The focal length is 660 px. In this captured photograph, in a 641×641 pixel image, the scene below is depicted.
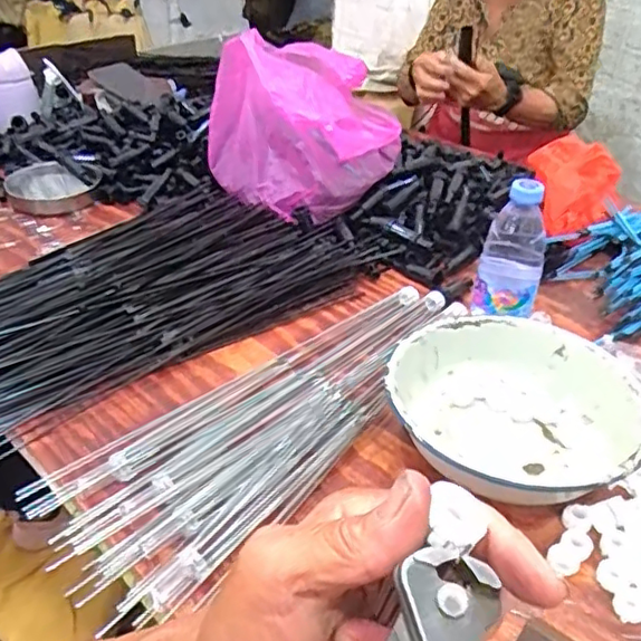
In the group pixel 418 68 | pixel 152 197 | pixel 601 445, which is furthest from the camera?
pixel 418 68

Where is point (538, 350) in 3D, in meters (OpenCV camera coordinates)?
(0.205, 0.028, 0.623)

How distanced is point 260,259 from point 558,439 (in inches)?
14.63

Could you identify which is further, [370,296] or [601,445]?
[370,296]

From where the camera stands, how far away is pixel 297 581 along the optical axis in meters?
0.212

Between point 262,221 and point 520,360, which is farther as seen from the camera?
point 262,221

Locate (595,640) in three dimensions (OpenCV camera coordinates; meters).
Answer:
(0.182, 0.212, 0.439)

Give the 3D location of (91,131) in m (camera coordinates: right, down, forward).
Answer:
(-0.362, -0.299, 1.047)

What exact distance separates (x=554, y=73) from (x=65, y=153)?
0.990 metres

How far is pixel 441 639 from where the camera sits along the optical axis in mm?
185

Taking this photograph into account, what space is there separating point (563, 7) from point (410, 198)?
731 mm

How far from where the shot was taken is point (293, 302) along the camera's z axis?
73.8 cm

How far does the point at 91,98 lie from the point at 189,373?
0.703 metres

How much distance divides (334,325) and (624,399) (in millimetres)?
287

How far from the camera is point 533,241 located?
676 mm

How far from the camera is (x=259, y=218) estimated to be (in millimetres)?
803

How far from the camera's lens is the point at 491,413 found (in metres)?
0.612

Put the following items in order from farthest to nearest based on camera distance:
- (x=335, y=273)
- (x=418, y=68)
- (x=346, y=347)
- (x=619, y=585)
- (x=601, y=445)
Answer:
(x=418, y=68), (x=335, y=273), (x=346, y=347), (x=601, y=445), (x=619, y=585)

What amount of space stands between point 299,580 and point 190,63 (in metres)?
1.354

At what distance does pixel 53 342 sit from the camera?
63.3 cm

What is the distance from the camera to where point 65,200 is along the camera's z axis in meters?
0.904

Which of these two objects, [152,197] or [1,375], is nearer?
[1,375]

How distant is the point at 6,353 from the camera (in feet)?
2.008
